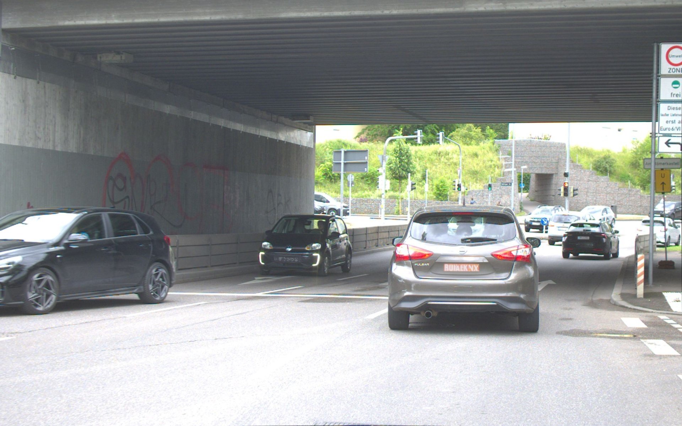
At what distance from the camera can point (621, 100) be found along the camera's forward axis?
118 feet

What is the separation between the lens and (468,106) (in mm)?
38238

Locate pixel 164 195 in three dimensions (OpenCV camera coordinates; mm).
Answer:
(-4524, -340, 31713)

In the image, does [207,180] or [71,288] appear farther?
[207,180]

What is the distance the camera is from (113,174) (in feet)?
94.1

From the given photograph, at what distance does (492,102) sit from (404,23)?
14.4 meters

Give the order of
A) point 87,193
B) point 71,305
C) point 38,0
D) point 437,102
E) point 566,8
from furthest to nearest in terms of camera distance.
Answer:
point 437,102 > point 87,193 > point 38,0 > point 566,8 > point 71,305

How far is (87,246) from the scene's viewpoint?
16.8 meters

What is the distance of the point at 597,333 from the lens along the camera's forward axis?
14.7 m

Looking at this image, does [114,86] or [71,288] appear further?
[114,86]

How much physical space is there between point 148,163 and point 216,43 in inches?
240

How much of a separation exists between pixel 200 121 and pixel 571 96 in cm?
1058

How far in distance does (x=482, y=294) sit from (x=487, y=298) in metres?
0.07

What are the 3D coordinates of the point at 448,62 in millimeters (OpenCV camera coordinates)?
(2543, -3353, 28127)

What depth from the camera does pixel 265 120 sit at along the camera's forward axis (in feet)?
131

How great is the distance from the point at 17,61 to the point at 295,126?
19.5 meters

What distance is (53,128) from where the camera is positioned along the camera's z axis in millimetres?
25711

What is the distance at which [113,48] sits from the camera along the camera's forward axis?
26.4m

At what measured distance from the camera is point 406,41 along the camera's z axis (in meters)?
24.9

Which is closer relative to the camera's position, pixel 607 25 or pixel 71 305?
pixel 71 305

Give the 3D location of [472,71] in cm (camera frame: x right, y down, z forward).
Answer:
(324, -331, 2953)

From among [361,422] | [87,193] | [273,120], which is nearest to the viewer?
[361,422]

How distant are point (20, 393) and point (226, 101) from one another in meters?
27.3
